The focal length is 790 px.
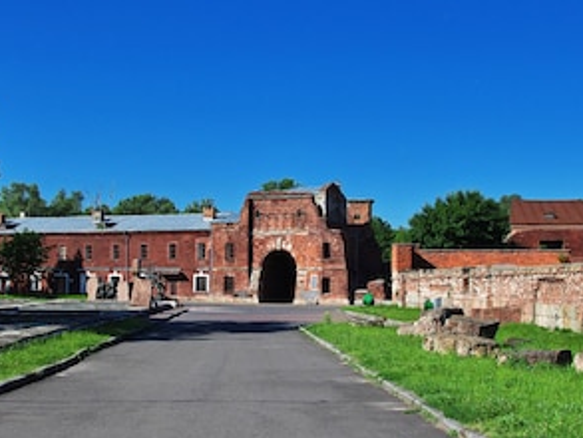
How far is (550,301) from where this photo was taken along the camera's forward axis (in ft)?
82.4

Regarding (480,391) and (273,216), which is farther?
(273,216)

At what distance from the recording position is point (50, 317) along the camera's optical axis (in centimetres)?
3247

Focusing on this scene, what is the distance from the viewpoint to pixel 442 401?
1066cm

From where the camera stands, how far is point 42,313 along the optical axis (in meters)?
36.8

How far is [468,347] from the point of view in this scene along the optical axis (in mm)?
16555

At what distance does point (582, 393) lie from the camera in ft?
34.8

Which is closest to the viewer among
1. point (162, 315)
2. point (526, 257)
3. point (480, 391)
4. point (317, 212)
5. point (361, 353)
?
point (480, 391)

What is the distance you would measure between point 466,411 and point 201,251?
71.0 meters

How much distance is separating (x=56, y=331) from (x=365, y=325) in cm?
1230

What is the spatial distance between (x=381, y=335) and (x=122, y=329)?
8957mm

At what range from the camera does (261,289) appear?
73877 mm

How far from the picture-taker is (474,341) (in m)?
16.6

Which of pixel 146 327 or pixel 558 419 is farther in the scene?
pixel 146 327

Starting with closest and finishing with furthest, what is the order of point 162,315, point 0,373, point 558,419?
point 558,419
point 0,373
point 162,315

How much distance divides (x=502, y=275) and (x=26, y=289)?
2281 inches

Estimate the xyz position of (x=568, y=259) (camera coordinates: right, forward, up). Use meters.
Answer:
(17.88, 51.23, -2.68)

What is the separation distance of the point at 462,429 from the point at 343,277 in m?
61.7

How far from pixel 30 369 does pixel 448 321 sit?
437 inches

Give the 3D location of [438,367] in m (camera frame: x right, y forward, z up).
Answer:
(2.72, 14.54, -2.75)

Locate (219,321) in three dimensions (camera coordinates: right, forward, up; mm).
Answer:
(-3383, 37166, -4860)

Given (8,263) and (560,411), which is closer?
(560,411)

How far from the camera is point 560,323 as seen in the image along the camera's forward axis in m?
24.1
